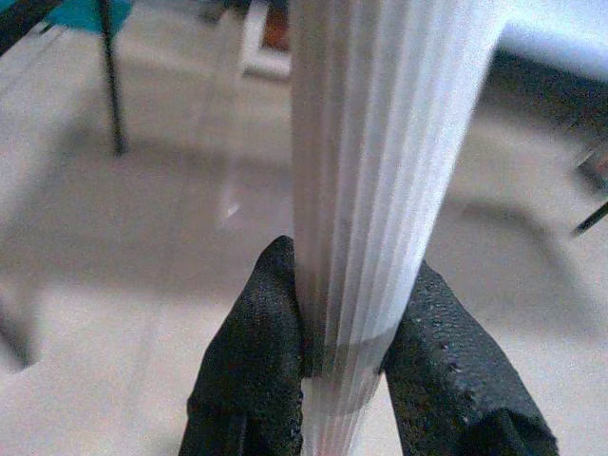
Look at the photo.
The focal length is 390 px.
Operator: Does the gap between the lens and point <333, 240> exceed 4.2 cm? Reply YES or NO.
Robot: YES
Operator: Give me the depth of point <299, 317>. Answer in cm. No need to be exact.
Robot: 7 cm
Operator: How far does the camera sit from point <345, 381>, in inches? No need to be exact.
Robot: 3 in
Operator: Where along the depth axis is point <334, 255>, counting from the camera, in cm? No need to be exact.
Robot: 6 cm
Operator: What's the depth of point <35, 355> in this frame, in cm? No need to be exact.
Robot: 72 cm
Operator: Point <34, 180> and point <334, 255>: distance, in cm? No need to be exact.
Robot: 109 cm
